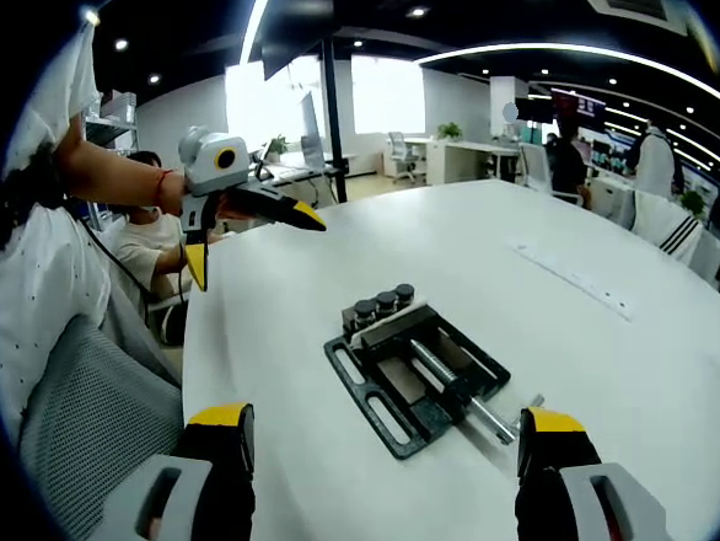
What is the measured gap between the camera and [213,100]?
3.133m

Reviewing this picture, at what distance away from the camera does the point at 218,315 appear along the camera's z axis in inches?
13.66

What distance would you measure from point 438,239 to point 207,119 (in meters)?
4.575

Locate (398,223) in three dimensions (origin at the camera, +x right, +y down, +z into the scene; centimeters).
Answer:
(8.8, -10.9, 58.5)

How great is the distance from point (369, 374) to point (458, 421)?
0.314ft

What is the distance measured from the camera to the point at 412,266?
413 millimetres

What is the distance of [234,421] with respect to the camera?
0.104 m

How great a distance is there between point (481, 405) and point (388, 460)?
0.084m

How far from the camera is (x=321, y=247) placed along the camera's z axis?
50.5 centimetres

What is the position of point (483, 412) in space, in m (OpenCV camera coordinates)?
(0.090, 0.104, 0.156)

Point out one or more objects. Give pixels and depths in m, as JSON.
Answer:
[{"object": "vials", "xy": [385, 304], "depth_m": 0.241}]

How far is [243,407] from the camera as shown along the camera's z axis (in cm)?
12.1

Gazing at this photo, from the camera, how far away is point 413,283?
369 mm

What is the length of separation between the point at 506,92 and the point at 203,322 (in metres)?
5.483

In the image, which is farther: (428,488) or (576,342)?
(576,342)

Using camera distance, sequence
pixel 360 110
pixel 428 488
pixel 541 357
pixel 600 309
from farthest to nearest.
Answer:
pixel 360 110 > pixel 600 309 > pixel 541 357 > pixel 428 488

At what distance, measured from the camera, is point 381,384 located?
0.219 meters

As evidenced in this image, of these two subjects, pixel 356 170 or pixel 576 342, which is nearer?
pixel 576 342
